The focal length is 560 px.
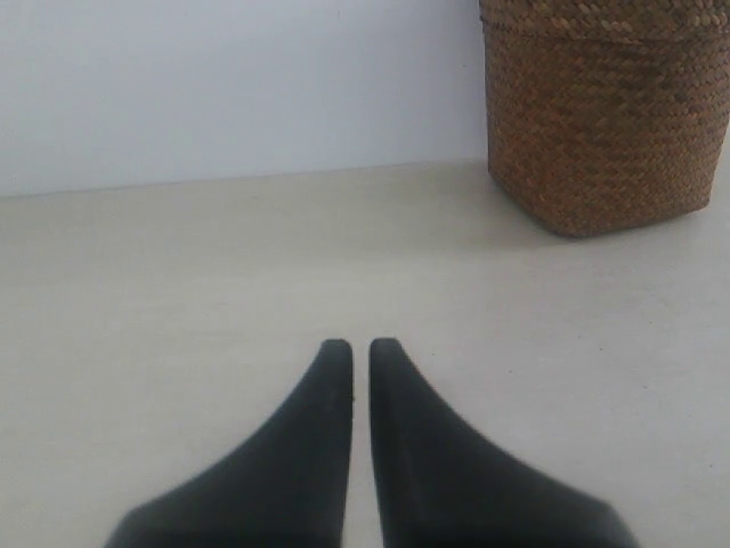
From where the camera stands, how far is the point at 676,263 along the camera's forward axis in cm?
46.9

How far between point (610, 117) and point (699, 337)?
176 mm

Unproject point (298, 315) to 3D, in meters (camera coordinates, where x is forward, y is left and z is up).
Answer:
(0.442, 0.051, -0.053)

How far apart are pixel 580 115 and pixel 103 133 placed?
50.4cm

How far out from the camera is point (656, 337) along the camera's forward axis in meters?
0.395

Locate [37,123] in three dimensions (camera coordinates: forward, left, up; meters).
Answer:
(0.630, 0.362, 0.139)

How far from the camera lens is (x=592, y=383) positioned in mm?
363

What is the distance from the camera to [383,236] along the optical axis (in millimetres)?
537

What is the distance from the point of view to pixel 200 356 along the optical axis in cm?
40.8

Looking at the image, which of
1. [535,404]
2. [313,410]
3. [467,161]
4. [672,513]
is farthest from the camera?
[467,161]

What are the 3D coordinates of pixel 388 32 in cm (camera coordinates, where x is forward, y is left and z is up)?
(59.6, -2.7, 22.8)

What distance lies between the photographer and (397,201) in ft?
1.961

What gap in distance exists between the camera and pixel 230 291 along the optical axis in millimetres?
475

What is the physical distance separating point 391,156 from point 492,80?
18.4 centimetres

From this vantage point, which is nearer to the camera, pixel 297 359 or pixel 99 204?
pixel 297 359

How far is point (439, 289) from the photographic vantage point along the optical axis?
1.506 ft

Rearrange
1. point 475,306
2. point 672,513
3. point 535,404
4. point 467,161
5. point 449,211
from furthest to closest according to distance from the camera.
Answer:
point 467,161
point 449,211
point 475,306
point 535,404
point 672,513

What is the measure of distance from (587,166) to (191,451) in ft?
1.212

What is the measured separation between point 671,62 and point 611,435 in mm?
271

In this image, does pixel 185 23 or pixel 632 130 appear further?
pixel 185 23

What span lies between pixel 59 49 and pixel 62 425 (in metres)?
0.410

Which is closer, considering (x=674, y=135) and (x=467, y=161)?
(x=674, y=135)

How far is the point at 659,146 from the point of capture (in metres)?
0.457
